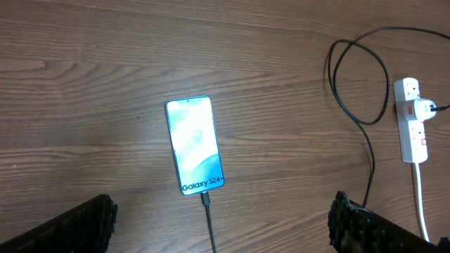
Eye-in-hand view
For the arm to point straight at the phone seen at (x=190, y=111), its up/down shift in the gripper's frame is 2.8 inches down.
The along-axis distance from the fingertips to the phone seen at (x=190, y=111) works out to 11.1 inches.
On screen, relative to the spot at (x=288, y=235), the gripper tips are higher.
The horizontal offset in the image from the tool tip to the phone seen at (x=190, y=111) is 2.3 inches left.
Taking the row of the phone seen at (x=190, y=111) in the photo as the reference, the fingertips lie below it.
